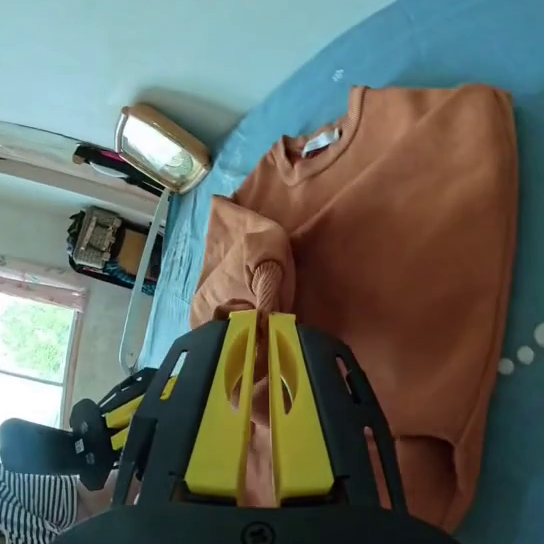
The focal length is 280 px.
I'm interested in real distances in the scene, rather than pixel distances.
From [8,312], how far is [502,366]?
347.2cm

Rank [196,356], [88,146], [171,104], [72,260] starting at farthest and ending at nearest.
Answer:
1. [72,260]
2. [88,146]
3. [171,104]
4. [196,356]

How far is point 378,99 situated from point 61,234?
3044mm

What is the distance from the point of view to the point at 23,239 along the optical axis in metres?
2.132

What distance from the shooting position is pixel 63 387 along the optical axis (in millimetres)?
2350

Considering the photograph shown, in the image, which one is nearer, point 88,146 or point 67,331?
point 88,146

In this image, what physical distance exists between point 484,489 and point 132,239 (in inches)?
95.68

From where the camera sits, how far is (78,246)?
5.959 ft

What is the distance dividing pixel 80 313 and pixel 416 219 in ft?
10.135

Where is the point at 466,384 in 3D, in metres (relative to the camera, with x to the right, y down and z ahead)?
(0.101, 0.053, 0.116)

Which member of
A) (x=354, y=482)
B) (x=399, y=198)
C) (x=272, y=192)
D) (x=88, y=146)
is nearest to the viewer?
(x=354, y=482)

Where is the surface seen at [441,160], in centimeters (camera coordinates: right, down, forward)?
(11.0, -7.7, 16.1)

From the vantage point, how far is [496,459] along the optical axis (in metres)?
0.099

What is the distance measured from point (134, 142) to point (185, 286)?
535 mm

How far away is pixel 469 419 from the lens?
0.106m

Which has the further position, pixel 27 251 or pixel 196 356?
pixel 27 251

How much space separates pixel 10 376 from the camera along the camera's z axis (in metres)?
2.094

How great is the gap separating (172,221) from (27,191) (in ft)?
6.289

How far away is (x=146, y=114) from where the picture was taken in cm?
67.7

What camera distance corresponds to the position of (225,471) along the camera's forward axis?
54 millimetres

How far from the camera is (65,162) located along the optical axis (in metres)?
1.282

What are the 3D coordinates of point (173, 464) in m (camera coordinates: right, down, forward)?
(-0.023, 0.045, 0.053)
